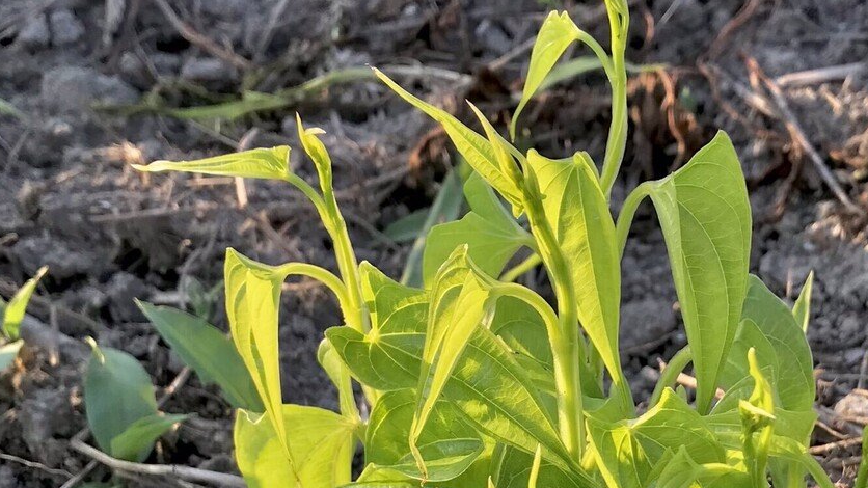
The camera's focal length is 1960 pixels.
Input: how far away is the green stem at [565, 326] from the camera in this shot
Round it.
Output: I'd estimate 23 inches.
